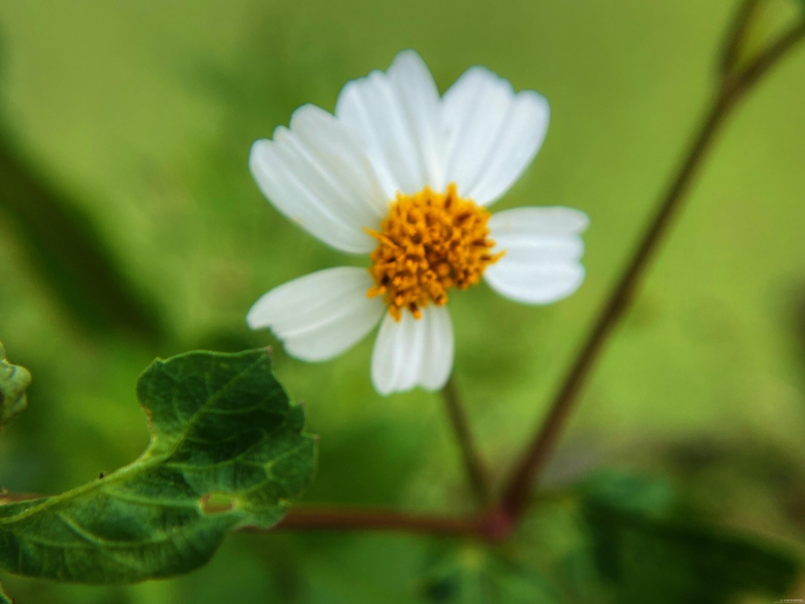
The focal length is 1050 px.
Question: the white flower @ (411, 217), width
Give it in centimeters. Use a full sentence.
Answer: The true width of the white flower @ (411, 217) is 2.7 cm.

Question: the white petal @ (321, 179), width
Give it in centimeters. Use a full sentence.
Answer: The true width of the white petal @ (321, 179) is 0.8 cm.

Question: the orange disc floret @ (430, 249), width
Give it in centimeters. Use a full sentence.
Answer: The true width of the orange disc floret @ (430, 249) is 1.1 cm.

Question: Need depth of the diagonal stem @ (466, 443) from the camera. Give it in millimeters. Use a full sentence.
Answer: Measured from the camera, the diagonal stem @ (466, 443) is 101 mm away.

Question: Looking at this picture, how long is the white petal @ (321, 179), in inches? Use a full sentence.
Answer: Measured end to end, the white petal @ (321, 179) is approximately 0.4 in.

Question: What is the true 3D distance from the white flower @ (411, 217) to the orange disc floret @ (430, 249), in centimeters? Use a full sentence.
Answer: A string stretched from the white flower @ (411, 217) to the orange disc floret @ (430, 249) would measure 0.3 cm.

